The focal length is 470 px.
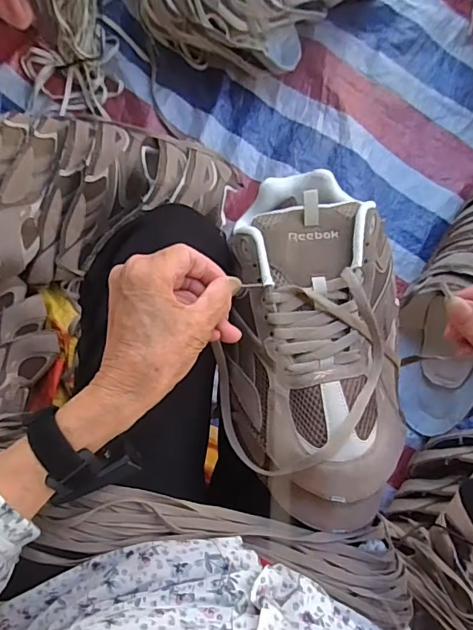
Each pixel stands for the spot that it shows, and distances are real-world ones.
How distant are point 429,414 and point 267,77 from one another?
0.641 metres

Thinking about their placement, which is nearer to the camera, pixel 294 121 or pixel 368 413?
pixel 368 413

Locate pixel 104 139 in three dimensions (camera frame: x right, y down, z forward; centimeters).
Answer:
(-19.1, -23.5, 71.0)

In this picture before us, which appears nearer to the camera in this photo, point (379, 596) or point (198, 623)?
point (198, 623)

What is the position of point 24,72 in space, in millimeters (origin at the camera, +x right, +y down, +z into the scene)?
(-372, -404, 886)

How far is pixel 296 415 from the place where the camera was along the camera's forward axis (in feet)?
1.164

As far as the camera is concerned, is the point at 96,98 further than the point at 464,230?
Yes

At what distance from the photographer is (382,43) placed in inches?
37.15

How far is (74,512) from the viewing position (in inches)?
13.33

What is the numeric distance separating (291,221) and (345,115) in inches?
23.35

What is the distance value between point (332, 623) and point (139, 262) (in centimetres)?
27.5

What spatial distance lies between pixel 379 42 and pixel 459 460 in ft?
2.357

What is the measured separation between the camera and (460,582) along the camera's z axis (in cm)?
55.6

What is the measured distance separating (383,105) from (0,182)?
2.143ft

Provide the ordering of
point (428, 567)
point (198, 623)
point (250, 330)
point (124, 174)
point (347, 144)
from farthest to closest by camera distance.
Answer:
1. point (347, 144)
2. point (124, 174)
3. point (428, 567)
4. point (250, 330)
5. point (198, 623)

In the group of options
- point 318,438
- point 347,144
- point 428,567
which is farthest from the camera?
point 347,144

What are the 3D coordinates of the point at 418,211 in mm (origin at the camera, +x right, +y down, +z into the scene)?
(305, -162, 894)

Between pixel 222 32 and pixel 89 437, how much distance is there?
0.738 meters

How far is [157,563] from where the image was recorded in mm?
312

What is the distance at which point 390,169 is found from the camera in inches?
35.53

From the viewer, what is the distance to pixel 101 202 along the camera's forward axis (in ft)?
2.379

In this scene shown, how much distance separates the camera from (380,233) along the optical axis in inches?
15.91

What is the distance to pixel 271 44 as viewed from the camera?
903 millimetres
